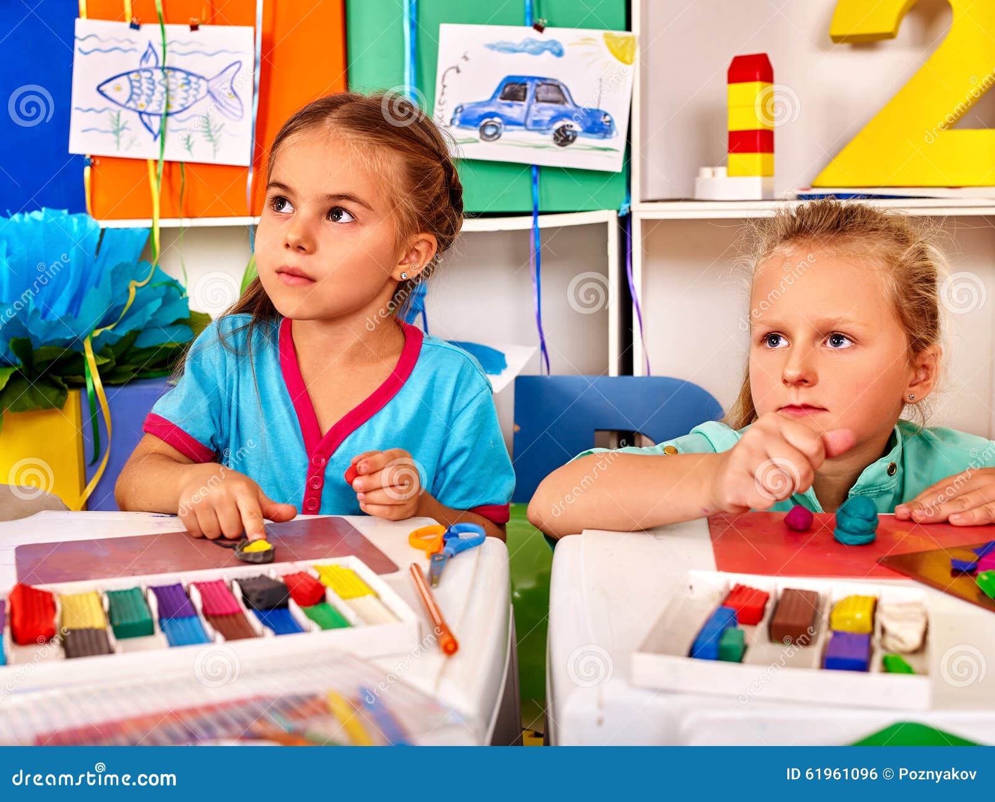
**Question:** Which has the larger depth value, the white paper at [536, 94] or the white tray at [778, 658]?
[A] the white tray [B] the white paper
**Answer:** B

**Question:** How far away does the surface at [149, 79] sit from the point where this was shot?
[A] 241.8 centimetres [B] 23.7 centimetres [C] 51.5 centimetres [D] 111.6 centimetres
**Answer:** A

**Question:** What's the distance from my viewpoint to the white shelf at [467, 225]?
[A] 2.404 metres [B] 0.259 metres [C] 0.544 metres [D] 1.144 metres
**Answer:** A

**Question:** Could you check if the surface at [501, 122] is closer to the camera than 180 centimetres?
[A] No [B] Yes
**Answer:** A

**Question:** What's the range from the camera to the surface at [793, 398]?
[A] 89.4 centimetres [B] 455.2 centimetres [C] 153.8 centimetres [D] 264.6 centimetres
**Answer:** C

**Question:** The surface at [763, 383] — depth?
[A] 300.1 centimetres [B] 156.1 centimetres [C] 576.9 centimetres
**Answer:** B

